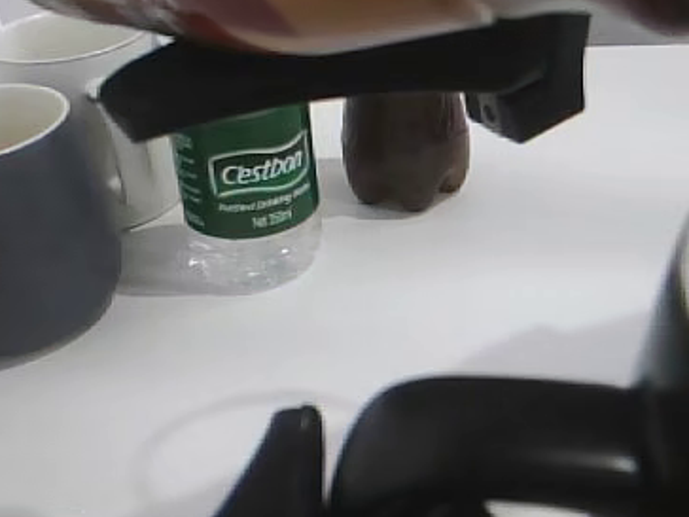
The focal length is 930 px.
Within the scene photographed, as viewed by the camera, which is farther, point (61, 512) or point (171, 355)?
point (171, 355)

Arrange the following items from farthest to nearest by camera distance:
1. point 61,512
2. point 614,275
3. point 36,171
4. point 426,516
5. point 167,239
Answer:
point 167,239 > point 614,275 > point 36,171 > point 61,512 > point 426,516

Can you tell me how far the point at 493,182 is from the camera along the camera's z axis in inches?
17.97

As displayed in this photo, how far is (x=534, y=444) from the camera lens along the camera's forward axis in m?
0.09

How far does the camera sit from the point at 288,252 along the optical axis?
388mm

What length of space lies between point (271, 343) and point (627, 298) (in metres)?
0.14

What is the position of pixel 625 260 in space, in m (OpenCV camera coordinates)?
(0.117, 0.001, 0.390)

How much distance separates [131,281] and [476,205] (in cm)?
16.3

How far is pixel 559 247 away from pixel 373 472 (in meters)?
0.33

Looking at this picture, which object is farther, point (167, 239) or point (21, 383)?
point (167, 239)

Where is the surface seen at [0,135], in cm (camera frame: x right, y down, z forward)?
(-14.2, -5.1, 38.2)

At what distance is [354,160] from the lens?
43.5 centimetres

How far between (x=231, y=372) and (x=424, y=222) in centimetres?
12.9

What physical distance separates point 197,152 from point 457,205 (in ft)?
0.46

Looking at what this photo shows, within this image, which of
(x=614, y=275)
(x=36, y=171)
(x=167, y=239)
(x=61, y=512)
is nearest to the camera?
(x=61, y=512)

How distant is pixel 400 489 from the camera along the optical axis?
8.6 centimetres

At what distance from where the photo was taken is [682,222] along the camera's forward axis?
41.3 cm

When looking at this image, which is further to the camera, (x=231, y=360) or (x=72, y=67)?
(x=72, y=67)

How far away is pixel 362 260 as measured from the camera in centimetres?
40.5

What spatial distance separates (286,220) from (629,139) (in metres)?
0.21

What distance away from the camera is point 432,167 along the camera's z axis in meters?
0.43

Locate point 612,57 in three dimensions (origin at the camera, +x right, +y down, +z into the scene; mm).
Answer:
(168, -126, 585)

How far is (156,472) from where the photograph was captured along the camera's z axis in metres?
0.30
